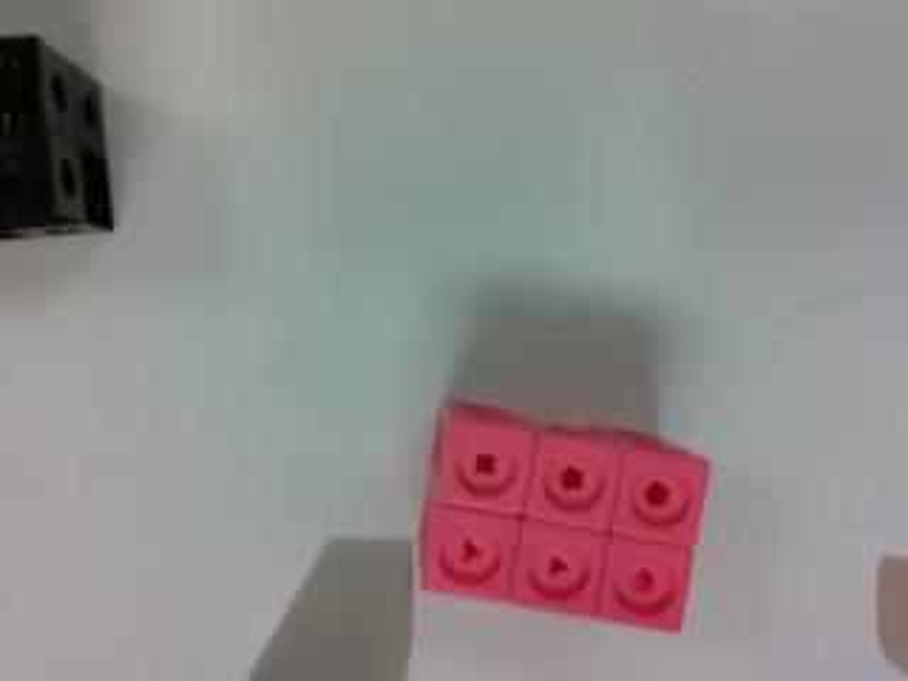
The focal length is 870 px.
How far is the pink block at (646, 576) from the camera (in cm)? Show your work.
Physical size: about 1.9 cm
Edge pixels: (638, 626), (652, 542)
Apparent size = sqrt((652 - 638)^2 + (626 - 542)^2) = 85 px
Distance from the camera = focal length * physical size / apparent size = 870 * 1.9 / 85 = 19.4 cm
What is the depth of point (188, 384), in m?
0.23
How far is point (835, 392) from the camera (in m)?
0.24
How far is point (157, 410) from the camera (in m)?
0.23
